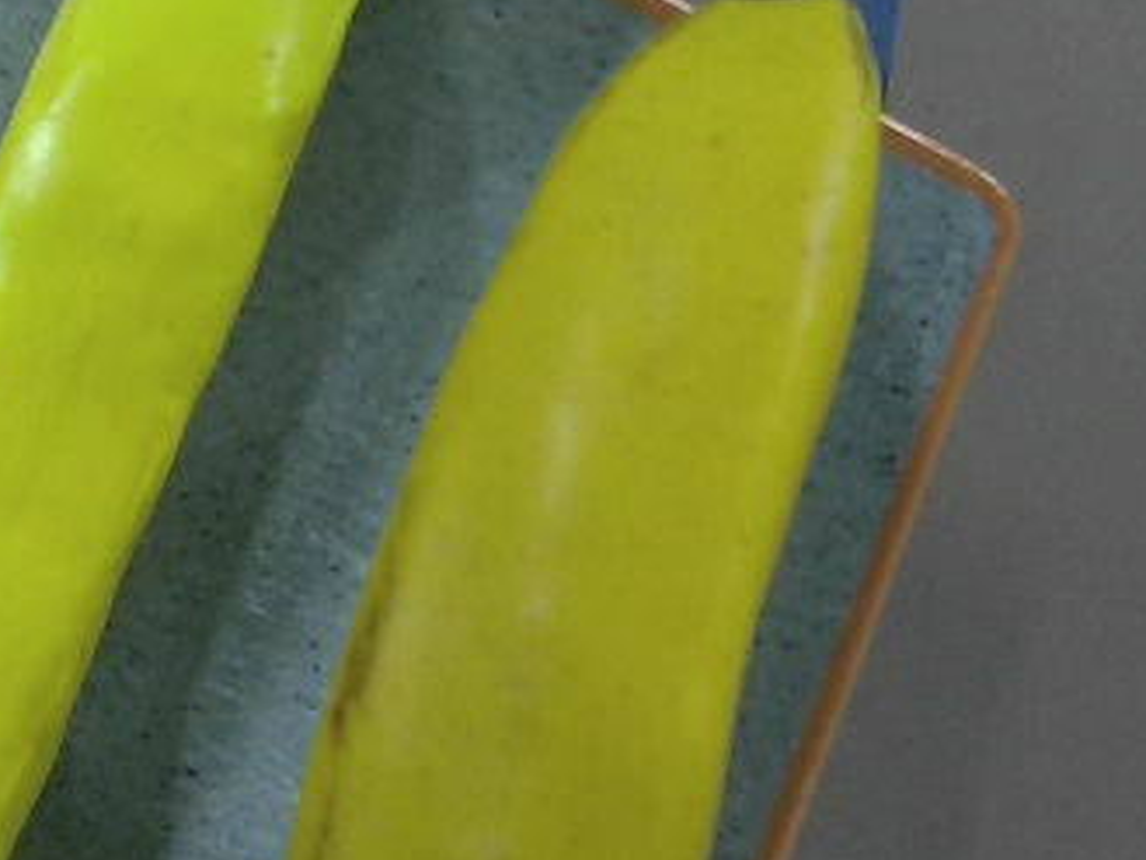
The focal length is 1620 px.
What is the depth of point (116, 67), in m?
0.18
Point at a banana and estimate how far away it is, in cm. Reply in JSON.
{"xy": [513, 785], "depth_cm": 13.9}
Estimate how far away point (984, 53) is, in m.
0.29
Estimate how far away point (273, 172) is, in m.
0.19
